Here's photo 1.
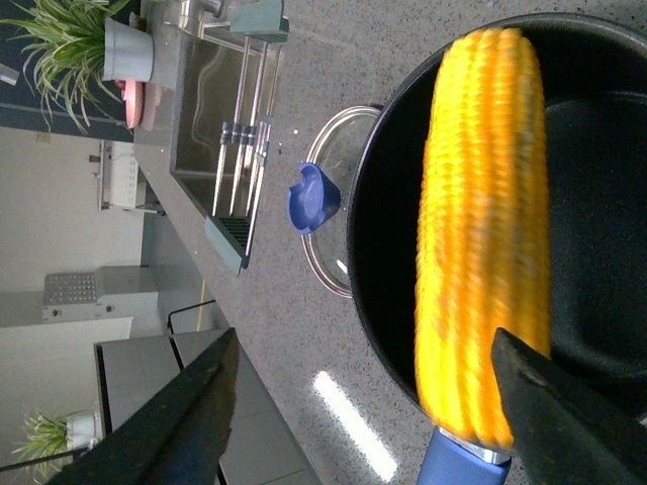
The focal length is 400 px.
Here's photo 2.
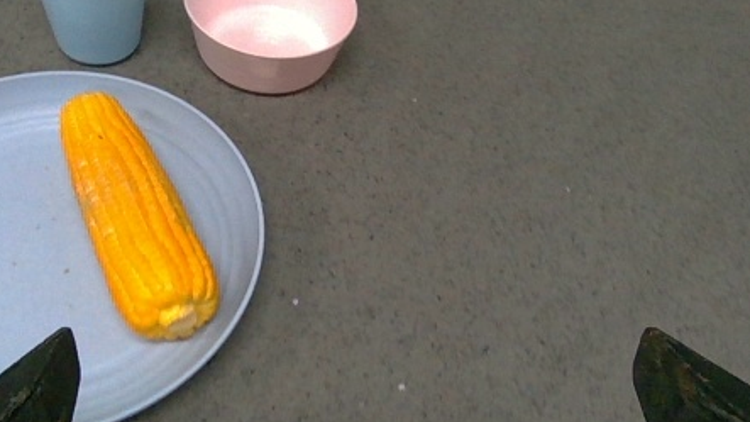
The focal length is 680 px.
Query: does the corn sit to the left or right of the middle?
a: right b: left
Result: b: left
